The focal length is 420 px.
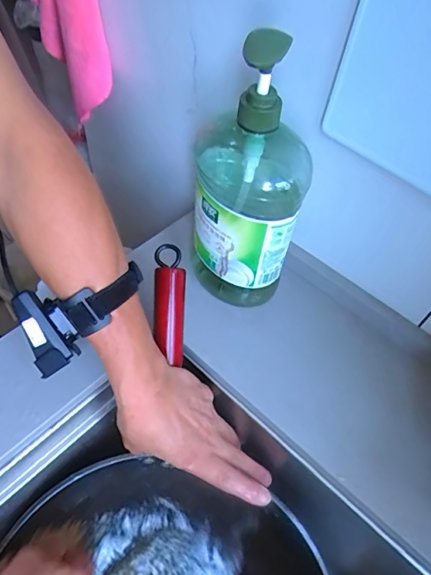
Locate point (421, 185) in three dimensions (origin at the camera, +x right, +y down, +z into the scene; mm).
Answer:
(171, -84, 350)

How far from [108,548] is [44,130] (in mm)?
449

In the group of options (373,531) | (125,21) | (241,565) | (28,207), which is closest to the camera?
(28,207)

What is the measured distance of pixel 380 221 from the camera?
1.490ft

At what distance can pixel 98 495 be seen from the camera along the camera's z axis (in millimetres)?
463

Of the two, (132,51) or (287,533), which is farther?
(132,51)

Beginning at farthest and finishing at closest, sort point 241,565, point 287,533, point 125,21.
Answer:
1. point 125,21
2. point 241,565
3. point 287,533

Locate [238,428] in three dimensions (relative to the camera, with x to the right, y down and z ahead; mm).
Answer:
(25, 158, 473)

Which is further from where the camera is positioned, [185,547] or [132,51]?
[132,51]

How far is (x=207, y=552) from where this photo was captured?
48.0 cm

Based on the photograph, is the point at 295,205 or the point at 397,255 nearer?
the point at 295,205

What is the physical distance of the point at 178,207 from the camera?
62.6 cm

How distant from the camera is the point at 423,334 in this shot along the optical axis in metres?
0.455

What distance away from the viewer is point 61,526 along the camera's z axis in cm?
45.6

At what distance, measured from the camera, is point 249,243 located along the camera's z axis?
0.407m

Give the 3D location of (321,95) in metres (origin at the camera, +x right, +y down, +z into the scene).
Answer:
(0.097, -0.175, 0.385)

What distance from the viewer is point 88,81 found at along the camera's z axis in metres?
0.551

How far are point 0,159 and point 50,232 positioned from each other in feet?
0.199

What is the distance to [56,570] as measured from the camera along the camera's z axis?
380 millimetres

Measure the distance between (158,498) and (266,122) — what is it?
16.52 inches

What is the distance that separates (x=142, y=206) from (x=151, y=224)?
0.032 meters

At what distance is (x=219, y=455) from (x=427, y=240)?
29.9 centimetres

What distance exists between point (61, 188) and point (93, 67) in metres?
0.306
